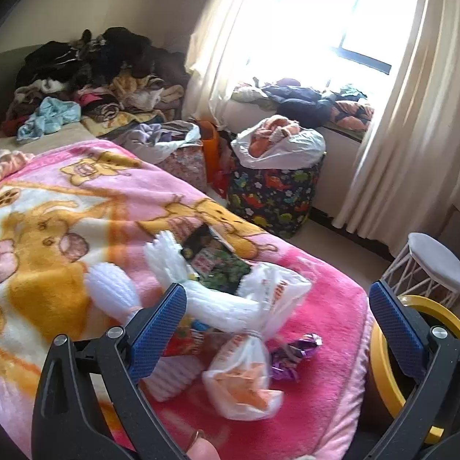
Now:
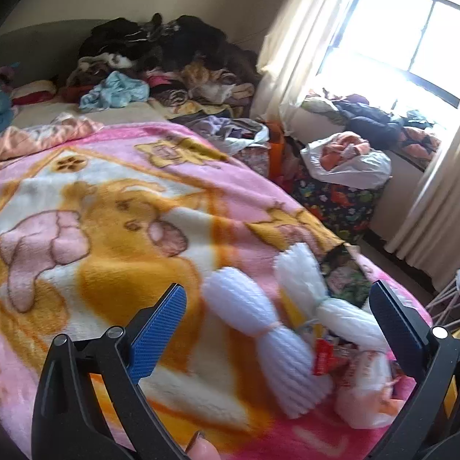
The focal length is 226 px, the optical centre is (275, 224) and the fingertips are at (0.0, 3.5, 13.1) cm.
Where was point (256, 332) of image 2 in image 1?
[122, 317]
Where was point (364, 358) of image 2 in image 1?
[229, 342]
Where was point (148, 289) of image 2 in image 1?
[51, 290]
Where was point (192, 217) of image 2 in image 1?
[93, 225]
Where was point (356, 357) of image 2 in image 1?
[220, 341]
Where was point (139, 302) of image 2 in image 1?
[46, 302]
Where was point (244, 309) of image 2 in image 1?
[109, 297]
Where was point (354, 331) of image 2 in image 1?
[197, 312]
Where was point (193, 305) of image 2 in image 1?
[83, 299]
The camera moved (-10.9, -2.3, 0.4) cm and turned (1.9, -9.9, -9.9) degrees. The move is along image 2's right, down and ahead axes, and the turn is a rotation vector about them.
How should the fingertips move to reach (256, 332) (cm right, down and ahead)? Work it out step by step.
Match in image 1: (122, 317)
Lens distortion: too large to triangulate
Estimated depth: about 17.3 cm
Right of the camera: about -1.5 cm
Down from the camera: about 9.0 cm
From the fingertips = (right, down, depth) - fingertips = (-1.5, 9.0, 17.3) - (0.0, 3.5, 13.1) = (-1.5, 5.5, 4.2) cm
Is that point where the fingertips would close? no
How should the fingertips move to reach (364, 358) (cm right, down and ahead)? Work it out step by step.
Match in image 1: (229, 342)
Lens distortion: too large to triangulate
Estimated depth: about 16.8 cm
Right of the camera: about 8.1 cm
Down from the camera: about 12.2 cm
From the fingertips = (right, down, depth) - fingertips = (8.1, 12.2, 16.8) - (0.0, 3.5, 13.1) = (8.1, 8.7, 3.7) cm
Is that point where the fingertips would close? no
